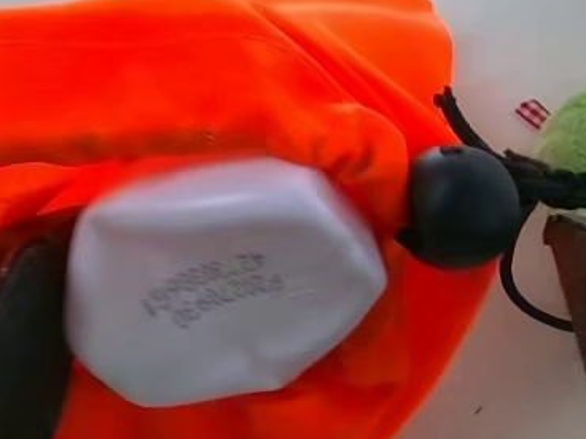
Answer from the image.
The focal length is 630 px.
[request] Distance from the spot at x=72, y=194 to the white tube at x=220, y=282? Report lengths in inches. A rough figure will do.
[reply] Approx. 1 inch
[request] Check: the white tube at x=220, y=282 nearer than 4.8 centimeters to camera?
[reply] No
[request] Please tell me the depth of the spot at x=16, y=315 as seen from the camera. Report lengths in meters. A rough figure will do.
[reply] Approx. 0.07 meters
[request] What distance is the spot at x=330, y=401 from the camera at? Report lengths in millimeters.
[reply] Approx. 101 millimeters
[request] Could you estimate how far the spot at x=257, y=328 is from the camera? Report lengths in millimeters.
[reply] Approx. 86 millimeters
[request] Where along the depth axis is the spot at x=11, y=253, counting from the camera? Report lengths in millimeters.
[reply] Approx. 75 millimeters
